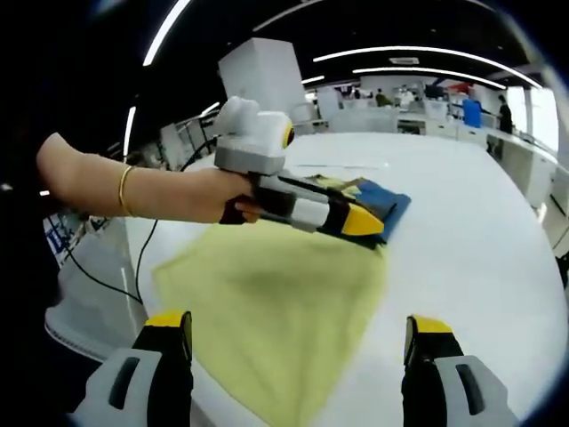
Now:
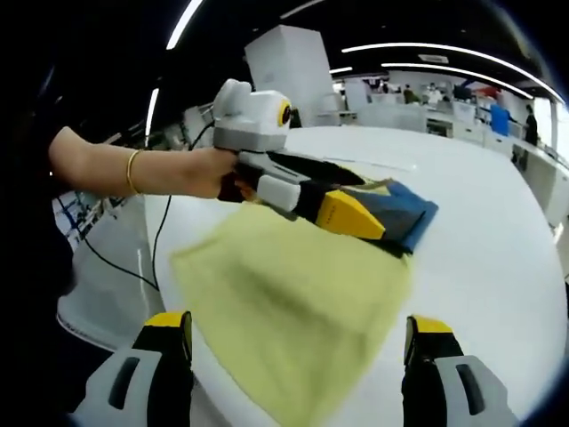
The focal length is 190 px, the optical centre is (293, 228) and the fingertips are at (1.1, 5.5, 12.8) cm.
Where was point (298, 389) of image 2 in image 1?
[283, 387]
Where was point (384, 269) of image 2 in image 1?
[358, 261]
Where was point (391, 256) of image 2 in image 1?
[364, 248]
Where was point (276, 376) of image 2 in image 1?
[260, 375]
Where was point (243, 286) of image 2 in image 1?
[224, 292]
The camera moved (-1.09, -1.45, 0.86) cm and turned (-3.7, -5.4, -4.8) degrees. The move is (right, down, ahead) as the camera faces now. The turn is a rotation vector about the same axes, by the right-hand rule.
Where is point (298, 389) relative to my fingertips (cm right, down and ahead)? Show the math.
Same point in image 1: (283, 387)
Lens distortion: too large to triangulate
Depth: about 12.3 cm
Right of the camera: about 0.4 cm
Down from the camera: about 14.3 cm
From the fingertips = (right, down, depth) - fingertips = (0.4, 14.3, 12.3) - (1.1, 5.5, 12.8) = (-0.7, 8.8, -0.5) cm
Is that point where the fingertips would close? no
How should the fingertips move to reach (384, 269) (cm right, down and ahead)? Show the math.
Same point in image 1: (358, 261)
Lens distortion: too large to triangulate
Depth: about 20.0 cm
Right of the camera: about 10.6 cm
Down from the camera: about 4.9 cm
From the fingertips = (right, down, depth) - fingertips = (10.6, 4.9, 20.0) - (1.1, 5.5, 12.8) = (9.5, -0.6, 7.2) cm
Is that point where the fingertips would close? no
